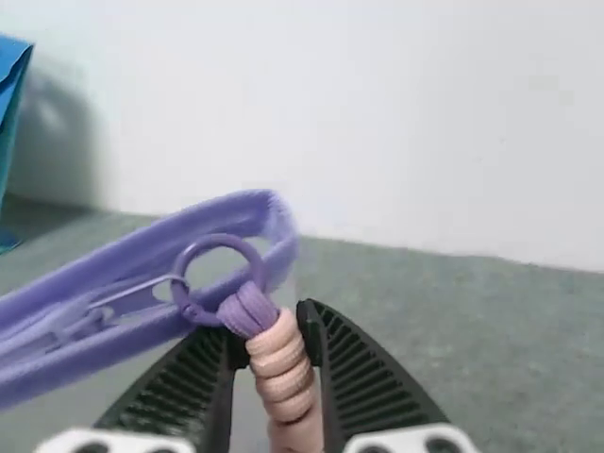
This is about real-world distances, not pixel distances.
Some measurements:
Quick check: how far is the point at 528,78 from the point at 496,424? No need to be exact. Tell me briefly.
32 cm

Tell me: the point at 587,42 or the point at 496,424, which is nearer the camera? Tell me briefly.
The point at 496,424, it seems.

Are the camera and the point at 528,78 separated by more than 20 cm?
Yes

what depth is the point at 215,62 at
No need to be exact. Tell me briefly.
Depth: 47 cm.

